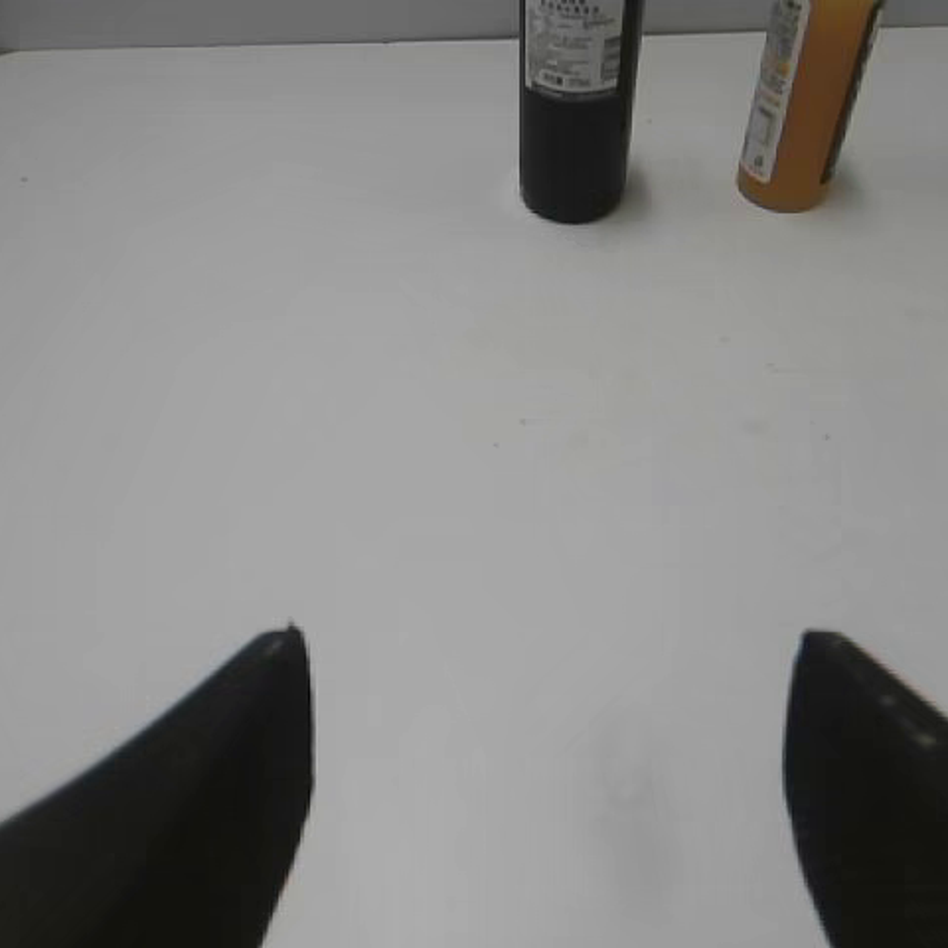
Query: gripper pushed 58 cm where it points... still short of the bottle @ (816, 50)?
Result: no
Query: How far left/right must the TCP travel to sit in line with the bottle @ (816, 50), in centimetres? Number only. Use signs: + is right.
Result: 13.0
